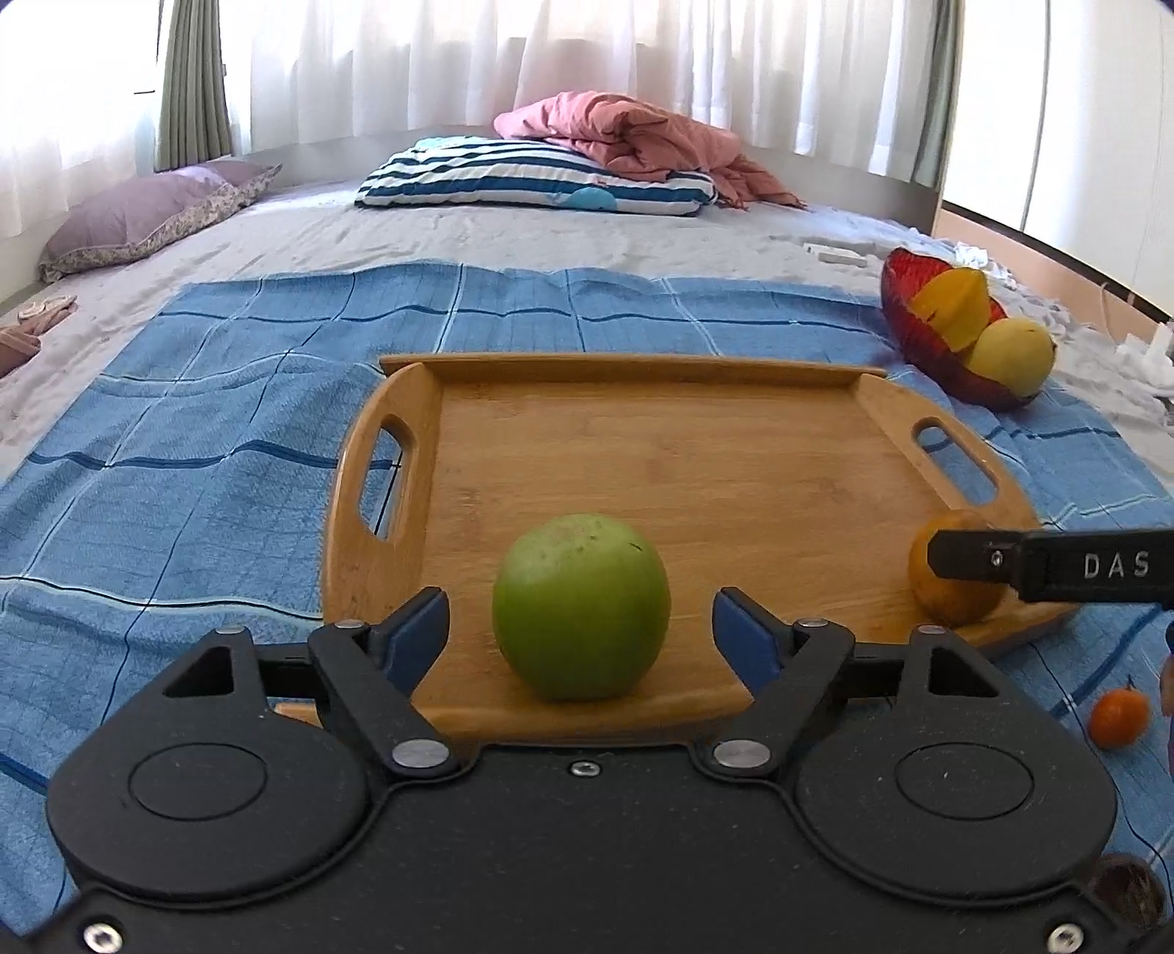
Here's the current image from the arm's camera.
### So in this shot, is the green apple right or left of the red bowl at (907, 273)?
Left

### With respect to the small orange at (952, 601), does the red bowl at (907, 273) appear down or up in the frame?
Up

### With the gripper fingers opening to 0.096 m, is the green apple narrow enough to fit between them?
Yes

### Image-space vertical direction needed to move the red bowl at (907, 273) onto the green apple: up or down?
Down

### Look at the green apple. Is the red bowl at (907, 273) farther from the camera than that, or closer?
Farther

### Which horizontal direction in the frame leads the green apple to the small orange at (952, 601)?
Right

